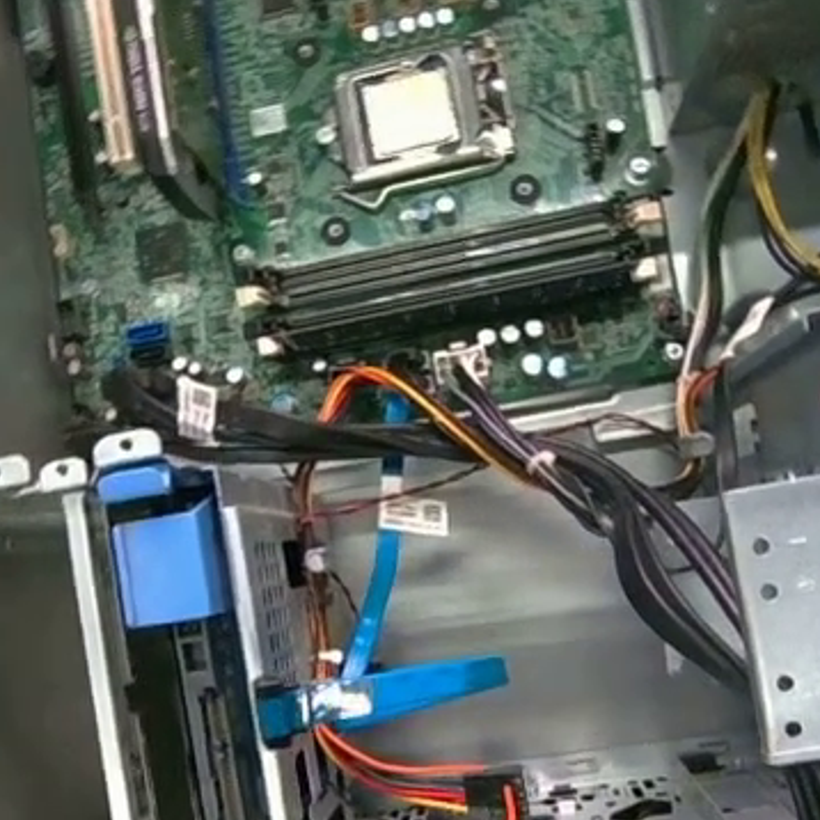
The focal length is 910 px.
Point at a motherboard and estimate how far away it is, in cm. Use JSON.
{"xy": [317, 168], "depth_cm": 36.5}
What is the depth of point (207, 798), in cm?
22.7
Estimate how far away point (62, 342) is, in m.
0.372
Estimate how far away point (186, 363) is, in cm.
36.2
